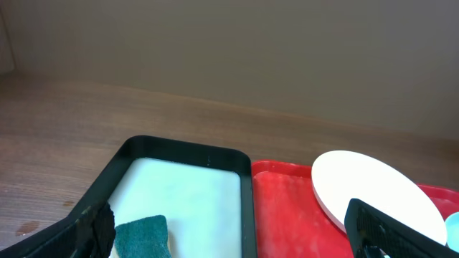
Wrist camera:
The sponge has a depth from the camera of two hundred twenty millimetres.
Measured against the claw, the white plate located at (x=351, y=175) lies right.
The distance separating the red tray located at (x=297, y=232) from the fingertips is two hundred thirty-nine millimetres.
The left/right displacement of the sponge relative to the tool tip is eighty-four millimetres to the left.
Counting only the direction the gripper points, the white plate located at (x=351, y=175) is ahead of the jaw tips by two hundred fifty-four millimetres.
